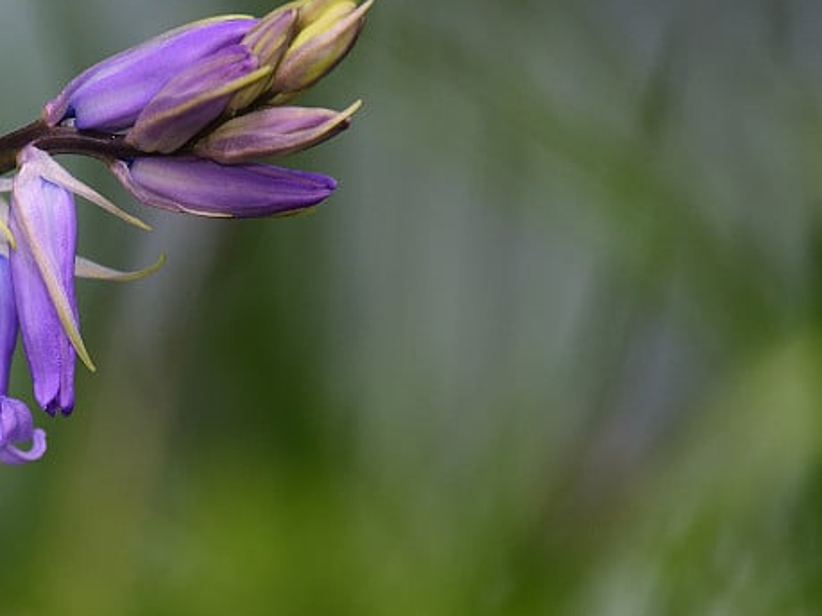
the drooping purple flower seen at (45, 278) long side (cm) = 2.3
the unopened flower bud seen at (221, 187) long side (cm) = 1.8
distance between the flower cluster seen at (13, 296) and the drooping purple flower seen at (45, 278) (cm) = 1.5
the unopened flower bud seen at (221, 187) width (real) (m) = 0.004
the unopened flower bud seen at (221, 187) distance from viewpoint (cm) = 22.0
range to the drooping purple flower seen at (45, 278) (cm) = 22.2
